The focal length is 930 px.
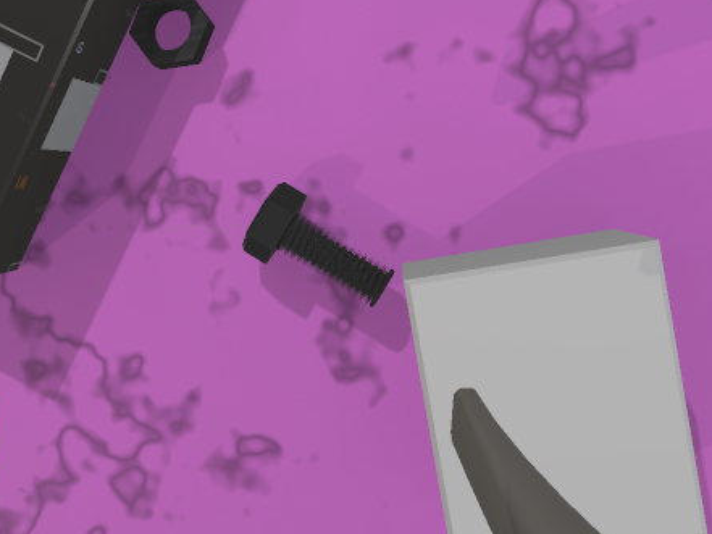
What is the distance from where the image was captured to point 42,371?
0.725ft

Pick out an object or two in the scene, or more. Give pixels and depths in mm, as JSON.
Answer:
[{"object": "bolt", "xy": [310, 244], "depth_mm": 205}, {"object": "block", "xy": [562, 381], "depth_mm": 178}, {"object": "nut", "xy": [150, 20], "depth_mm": 206}]

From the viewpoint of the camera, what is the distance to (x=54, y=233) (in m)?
0.218

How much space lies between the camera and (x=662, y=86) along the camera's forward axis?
0.686 feet

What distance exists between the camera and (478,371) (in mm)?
178

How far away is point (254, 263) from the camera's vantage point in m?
0.216

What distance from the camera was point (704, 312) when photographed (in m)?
0.213

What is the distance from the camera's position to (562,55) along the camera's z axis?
20.9 cm

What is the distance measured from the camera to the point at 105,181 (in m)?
0.216

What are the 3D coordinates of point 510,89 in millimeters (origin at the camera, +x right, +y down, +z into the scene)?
(34, -39, 210)
